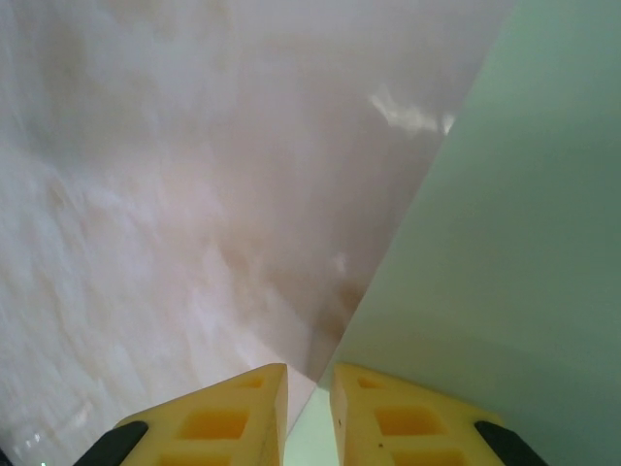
Q: How far is the spot at pixel (180, 182) from where the picture was taken? Tell me briefly.
A: 10.6 centimeters.
Q: Find out if the spot at pixel (467, 314) is farther than 4 centimeters from the camera
Write 1 for yes and 0 for no.
A: 1
Q: Is the spot at pixel (125, 101) located more distant from the camera compared to the spot at pixel (405, 95)? Write 1 for yes and 0 for no.
A: 1
Q: Camera distance of the spot at pixel (513, 307)? Answer in a sentence.
A: The spot at pixel (513, 307) sits about 6.6 centimeters away.
Q: Give me the range from the camera to the spot at pixel (212, 140). Answer in a sentence.
A: That's 9.6 centimeters.
